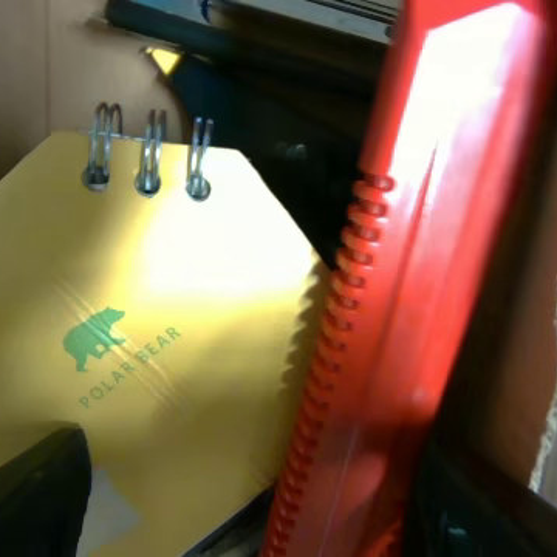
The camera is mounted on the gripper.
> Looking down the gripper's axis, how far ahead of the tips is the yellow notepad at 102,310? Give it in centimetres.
Depth-wise, along the approach, the yellow notepad at 102,310 lies in front of the fingers by 0.7 centimetres.
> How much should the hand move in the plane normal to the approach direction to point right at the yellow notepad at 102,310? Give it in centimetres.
The alignment correction needed for the yellow notepad at 102,310 in the gripper frame is 2.6 centimetres left and 2.8 centimetres up.
